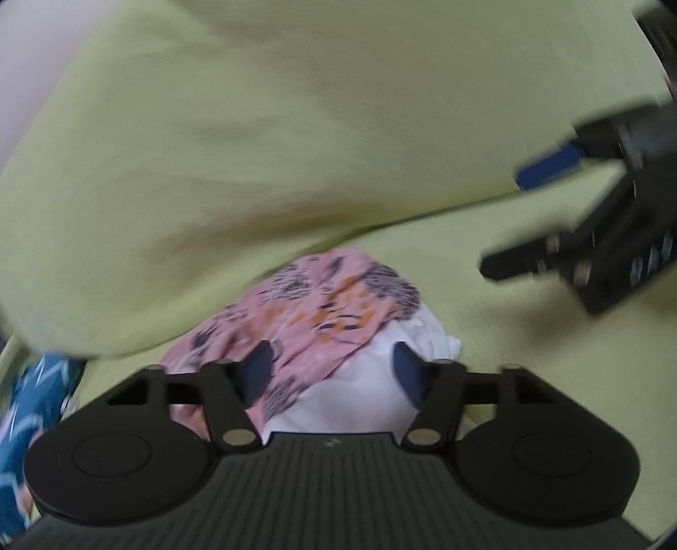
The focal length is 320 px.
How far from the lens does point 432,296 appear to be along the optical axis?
0.831 ft

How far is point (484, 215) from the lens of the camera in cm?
30.3

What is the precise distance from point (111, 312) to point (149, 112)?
0.318 metres

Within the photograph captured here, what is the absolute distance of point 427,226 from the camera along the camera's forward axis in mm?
329

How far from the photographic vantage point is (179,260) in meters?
0.372

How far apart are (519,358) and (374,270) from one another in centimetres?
14.6

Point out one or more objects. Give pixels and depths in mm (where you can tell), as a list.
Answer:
- crumpled pink patterned garment (313, 305): 274 mm
- blue patterned garment (30, 423)
- white garment (360, 389): 200 mm
- green sofa seat (571, 359): 154 mm

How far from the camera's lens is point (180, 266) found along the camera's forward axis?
37.6 centimetres

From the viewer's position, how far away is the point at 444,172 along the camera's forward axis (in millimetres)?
311

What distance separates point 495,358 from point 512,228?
147 mm

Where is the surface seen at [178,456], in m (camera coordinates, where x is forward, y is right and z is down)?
(0.050, -0.031, 0.037)

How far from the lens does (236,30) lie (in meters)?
0.231

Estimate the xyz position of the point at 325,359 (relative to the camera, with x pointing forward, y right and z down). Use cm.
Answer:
(23.5, -0.6, 6.6)

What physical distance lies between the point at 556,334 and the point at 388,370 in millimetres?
119

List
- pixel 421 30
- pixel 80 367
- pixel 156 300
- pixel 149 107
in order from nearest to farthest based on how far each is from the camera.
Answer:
pixel 421 30 < pixel 149 107 < pixel 156 300 < pixel 80 367

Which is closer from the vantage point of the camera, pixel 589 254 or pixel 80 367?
pixel 589 254

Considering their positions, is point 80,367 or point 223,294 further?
point 80,367

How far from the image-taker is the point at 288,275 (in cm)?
34.8
